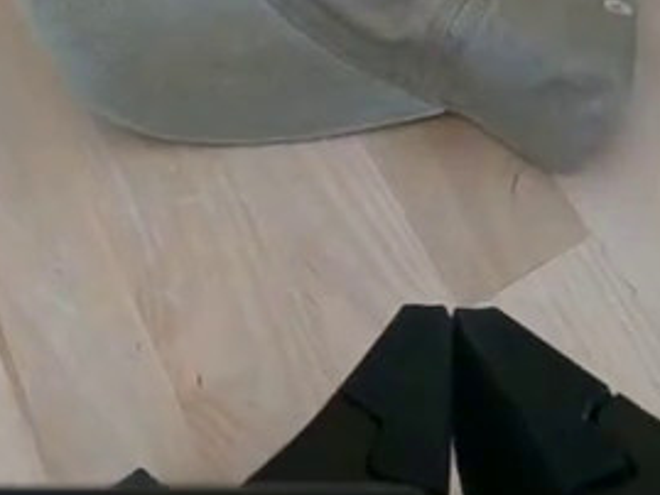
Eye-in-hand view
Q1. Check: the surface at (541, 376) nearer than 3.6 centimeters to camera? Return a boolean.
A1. false

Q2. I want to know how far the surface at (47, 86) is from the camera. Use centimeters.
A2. It's about 30.6 centimeters away.

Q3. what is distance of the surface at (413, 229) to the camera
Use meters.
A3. Its depth is about 0.266 meters.

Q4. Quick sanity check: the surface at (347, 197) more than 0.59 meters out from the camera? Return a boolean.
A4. false

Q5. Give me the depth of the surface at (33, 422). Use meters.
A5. The depth is 0.276 meters.

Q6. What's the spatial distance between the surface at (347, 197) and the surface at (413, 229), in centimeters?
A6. Somewhere around 2.6 centimeters.

